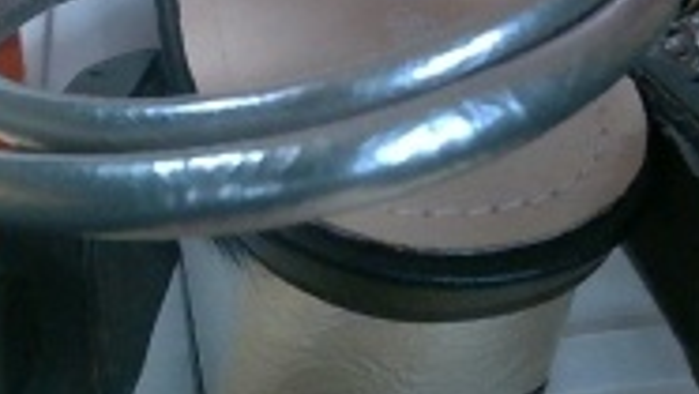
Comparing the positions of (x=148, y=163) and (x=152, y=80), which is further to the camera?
(x=152, y=80)

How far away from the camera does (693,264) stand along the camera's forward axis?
0.084 m

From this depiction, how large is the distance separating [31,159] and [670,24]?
2.53 inches

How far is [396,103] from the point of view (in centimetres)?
7.0

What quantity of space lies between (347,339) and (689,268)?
0.036 meters

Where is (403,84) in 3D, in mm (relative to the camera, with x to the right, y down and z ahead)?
(5, -10, 70)

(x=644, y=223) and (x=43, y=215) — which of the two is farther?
(x=644, y=223)

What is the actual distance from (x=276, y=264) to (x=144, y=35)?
8.7cm

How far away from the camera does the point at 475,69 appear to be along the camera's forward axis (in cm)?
7.3

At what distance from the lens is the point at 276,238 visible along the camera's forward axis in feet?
0.238

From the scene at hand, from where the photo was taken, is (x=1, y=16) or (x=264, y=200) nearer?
(x=264, y=200)

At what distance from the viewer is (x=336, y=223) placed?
73 millimetres

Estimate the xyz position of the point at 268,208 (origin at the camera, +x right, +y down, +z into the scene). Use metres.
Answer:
(-0.007, 0.001, 0.066)

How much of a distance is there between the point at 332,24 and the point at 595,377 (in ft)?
0.241

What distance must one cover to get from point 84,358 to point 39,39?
0.271ft

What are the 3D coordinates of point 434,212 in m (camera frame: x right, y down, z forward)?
(0.008, 0.001, 0.076)

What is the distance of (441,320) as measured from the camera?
77mm

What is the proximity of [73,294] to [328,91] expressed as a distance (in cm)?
3.0

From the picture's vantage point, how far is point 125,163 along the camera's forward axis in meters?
0.067

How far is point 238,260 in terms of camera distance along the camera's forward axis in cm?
7.8

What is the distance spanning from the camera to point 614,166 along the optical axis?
0.267ft
